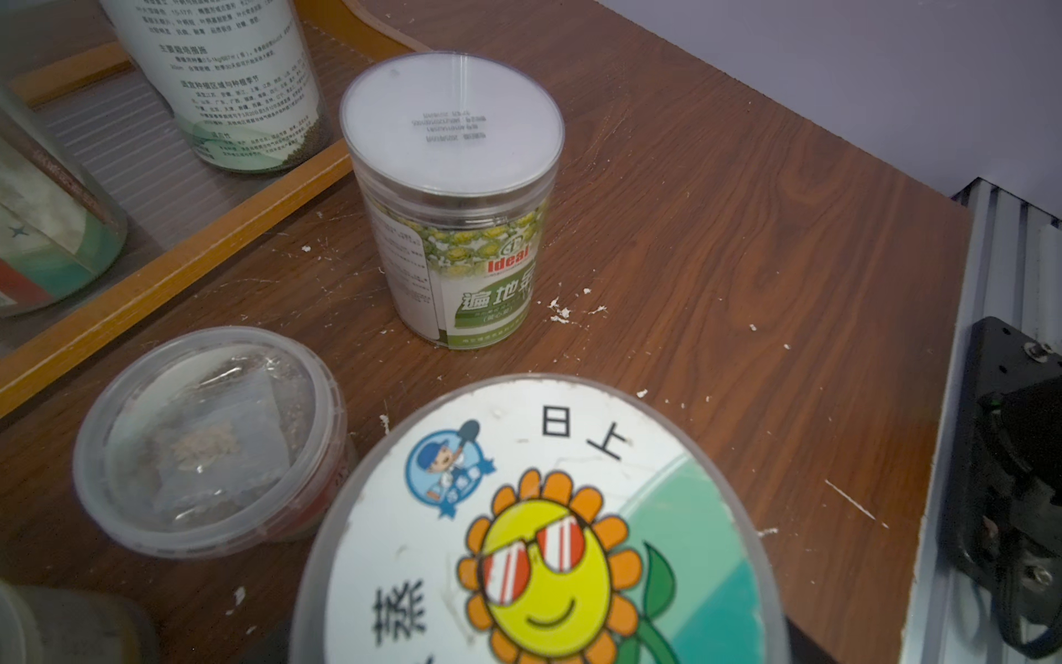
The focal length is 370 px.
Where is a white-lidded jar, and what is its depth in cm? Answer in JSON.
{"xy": [451, 125], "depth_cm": 14.2}
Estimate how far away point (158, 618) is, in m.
0.14
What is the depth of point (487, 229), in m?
0.14
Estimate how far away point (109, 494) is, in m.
0.11
